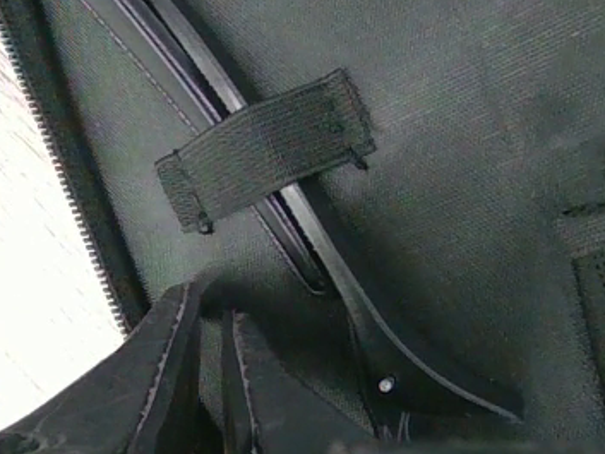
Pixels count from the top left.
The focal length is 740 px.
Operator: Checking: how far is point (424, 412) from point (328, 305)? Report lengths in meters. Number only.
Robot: 0.025
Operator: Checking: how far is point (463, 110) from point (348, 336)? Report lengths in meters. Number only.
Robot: 0.044
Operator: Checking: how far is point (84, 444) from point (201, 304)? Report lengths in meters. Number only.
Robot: 0.073
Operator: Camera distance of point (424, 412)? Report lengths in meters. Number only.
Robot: 0.128
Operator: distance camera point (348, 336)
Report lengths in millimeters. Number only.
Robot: 137
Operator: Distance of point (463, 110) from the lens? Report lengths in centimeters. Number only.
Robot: 12.8
